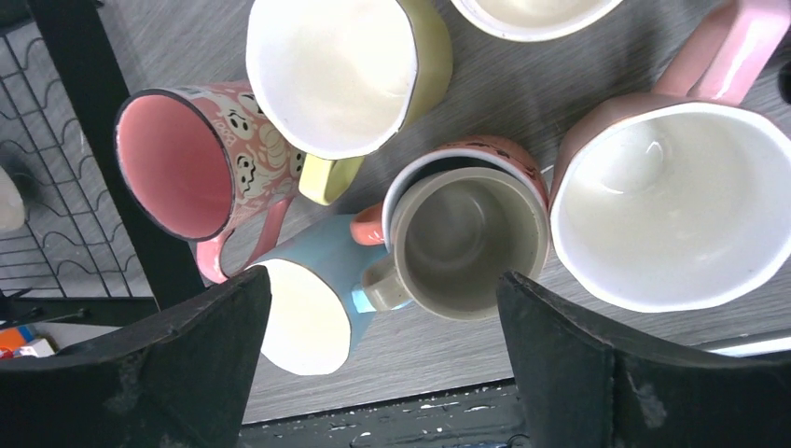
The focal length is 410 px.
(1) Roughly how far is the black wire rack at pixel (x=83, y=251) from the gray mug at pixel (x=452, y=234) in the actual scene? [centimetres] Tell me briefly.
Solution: Close to 45 cm.
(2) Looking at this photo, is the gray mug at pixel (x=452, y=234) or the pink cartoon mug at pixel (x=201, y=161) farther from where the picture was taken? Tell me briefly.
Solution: My answer is the pink cartoon mug.
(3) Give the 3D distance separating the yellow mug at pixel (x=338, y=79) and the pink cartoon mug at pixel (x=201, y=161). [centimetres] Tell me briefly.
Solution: Roughly 11 cm in a straight line.
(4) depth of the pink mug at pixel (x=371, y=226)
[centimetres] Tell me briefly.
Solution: The pink mug at pixel (x=371, y=226) sits about 23 cm away.
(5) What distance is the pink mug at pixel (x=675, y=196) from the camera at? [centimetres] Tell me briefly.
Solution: 22 cm or so.
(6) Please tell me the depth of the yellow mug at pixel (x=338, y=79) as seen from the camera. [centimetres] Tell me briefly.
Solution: Somewhere near 22 cm.
